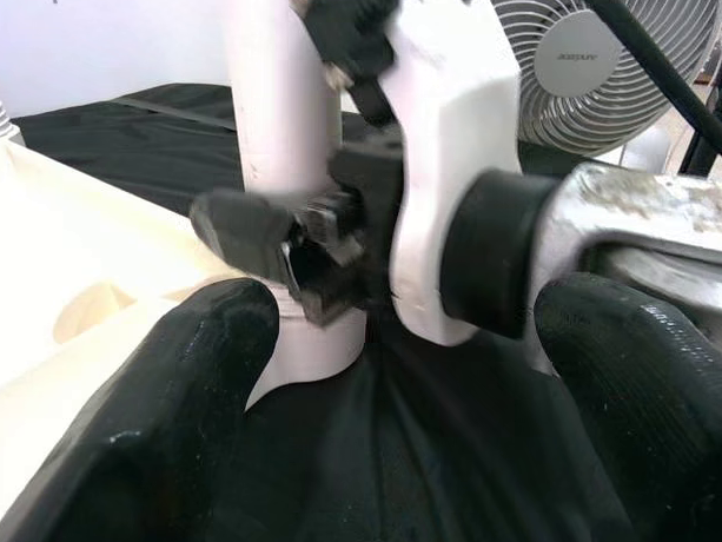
How far off is the spot at (438, 127) from whoever took this picture? Tell me briefly.
About 104 millimetres from the camera.

the depth at the spot at (498, 245)? Answer in a sentence.
I'd say 109 millimetres.

How far is the spot at (646, 199) from where the picture was taken? Answer in a sentence.
It's 100 millimetres away.

Any idea how far the spot at (199, 363) is from the spot at (646, 199)? Tell me briefly.
Close to 93 millimetres.

